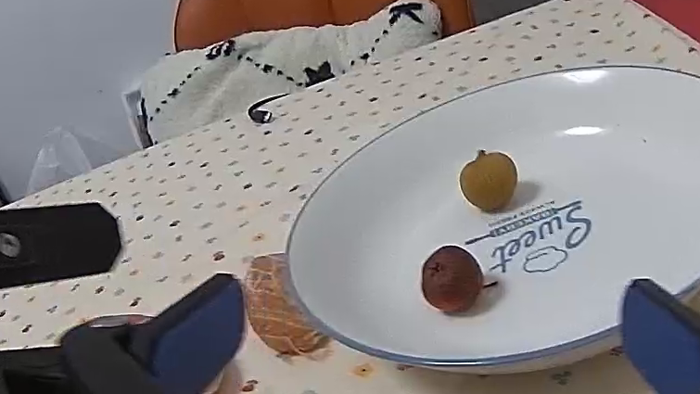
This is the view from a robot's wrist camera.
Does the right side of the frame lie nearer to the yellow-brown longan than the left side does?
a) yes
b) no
a) yes
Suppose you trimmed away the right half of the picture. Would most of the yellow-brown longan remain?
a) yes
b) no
b) no
